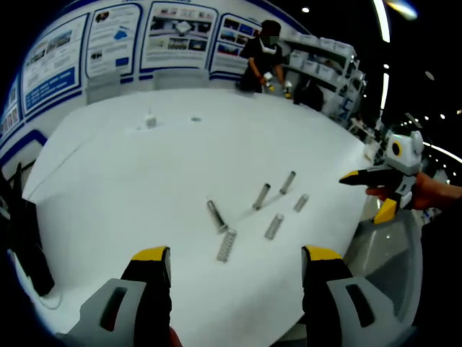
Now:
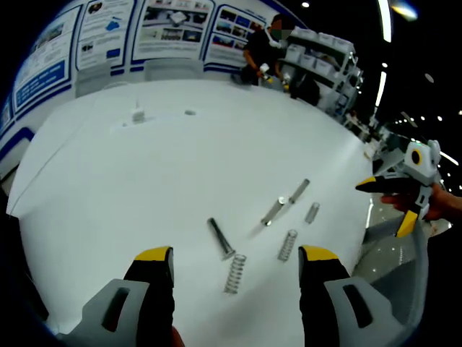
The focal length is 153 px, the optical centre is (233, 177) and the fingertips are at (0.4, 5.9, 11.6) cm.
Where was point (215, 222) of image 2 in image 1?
[213, 203]
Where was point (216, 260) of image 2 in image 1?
[212, 235]
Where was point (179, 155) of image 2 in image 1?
[186, 154]
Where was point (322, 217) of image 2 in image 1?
[311, 208]
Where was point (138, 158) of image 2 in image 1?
[152, 156]
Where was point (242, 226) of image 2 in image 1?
[236, 208]
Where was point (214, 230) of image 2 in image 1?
[212, 210]
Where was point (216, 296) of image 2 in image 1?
[210, 264]
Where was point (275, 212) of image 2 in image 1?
[263, 197]
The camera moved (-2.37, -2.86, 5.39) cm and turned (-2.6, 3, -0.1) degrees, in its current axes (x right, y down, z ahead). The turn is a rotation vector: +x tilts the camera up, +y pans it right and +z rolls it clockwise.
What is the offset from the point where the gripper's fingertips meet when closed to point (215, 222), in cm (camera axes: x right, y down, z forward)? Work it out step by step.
In image 1: (213, 203)
Lens distortion: small
With the camera's turn undone = (213, 203) rotated by (2.6, -3, 0.1) degrees = (205, 196)
Parallax in y = 196 - 222 = -26 px
Pixels from centre = 196 - 177 = 19 px
Depth = (focal length · move down - pixels from centre · move ahead) / parallax = (153 · (-2.86) - 19 · 5.39) / (-26) = (-437.58 - 102.41) / (-26) = -539.99 / (-26) = 20.8 cm
Right of the camera ≈ -2.5 cm
Down from the camera ≈ 6.4 cm
From the fingertips = (right, down, depth) - fingertips = (-2.5, 6.4, 20.8) - (0.4, 5.9, 11.6) = (-2.9, 0.5, 9.2) cm
Would the fingertips close on that exact spot? no
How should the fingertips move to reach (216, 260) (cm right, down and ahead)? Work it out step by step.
In image 1: (212, 235)
Lens distortion: too large to triangulate
Depth ≈ 17.4 cm
Right of the camera ≈ -2.2 cm
Down from the camera ≈ 10.6 cm
From the fingertips = (right, down, depth) - fingertips = (-2.2, 10.6, 17.4) - (0.4, 5.9, 11.6) = (-2.6, 4.7, 5.8) cm
Would the fingertips close on that exact spot? no
